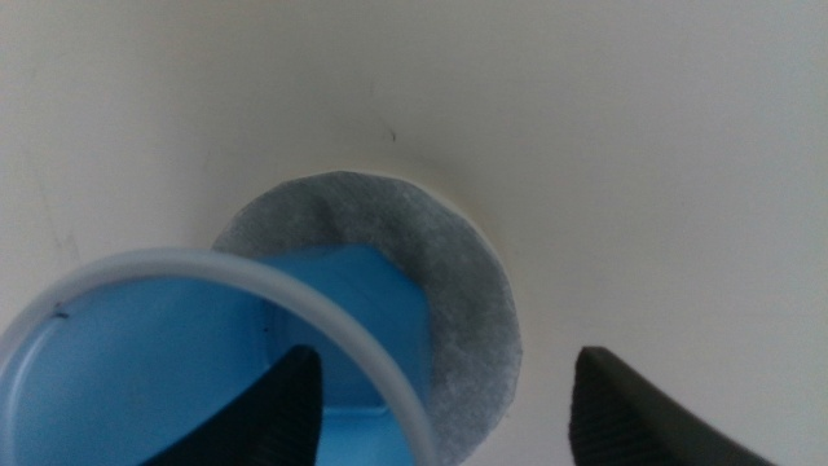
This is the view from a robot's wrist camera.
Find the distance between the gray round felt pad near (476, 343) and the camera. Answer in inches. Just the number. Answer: 5.8
